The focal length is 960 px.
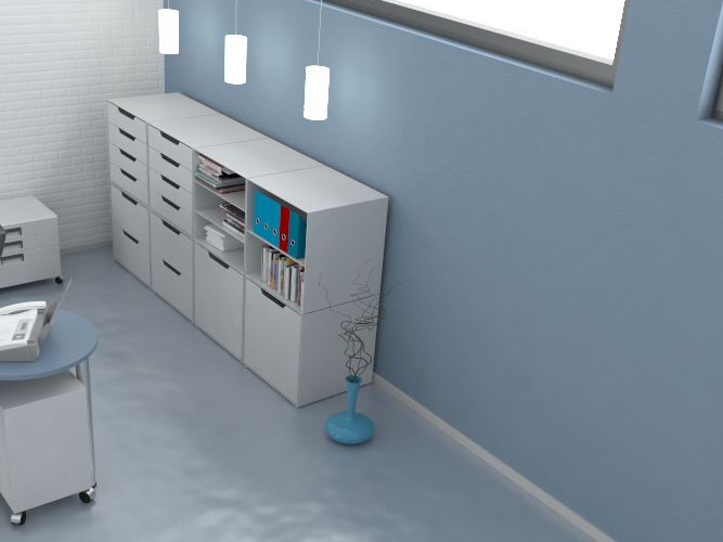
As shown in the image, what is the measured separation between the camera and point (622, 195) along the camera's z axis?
12.9ft

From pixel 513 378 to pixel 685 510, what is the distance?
1.04 m

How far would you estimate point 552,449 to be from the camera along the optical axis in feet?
14.9

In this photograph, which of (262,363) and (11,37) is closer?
(262,363)

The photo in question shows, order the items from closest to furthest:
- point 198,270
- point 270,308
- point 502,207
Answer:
1. point 502,207
2. point 270,308
3. point 198,270

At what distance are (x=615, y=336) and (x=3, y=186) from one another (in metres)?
4.27

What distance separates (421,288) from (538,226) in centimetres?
94

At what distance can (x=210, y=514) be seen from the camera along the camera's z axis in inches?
173

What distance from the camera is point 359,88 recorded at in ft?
17.0

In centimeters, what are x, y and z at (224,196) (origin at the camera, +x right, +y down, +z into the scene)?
(-77, -42, 547)

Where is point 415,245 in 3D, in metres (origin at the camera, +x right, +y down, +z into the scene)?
(0.29, -0.13, 5.06)

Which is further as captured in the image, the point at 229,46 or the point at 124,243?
the point at 124,243

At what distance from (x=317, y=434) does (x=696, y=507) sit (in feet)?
6.50

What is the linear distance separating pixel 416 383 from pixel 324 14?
207 centimetres

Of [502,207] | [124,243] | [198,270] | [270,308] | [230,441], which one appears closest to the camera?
[502,207]

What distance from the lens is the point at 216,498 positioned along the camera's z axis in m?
4.51

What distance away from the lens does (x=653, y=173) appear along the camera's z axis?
380cm

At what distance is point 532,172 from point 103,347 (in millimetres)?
2840

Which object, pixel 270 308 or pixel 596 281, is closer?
pixel 596 281

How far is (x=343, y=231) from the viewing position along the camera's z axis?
4.99 meters

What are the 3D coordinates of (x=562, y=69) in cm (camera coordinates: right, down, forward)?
(87, -87, 419)

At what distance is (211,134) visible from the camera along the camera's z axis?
19.2 feet

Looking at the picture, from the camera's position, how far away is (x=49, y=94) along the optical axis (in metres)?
6.43
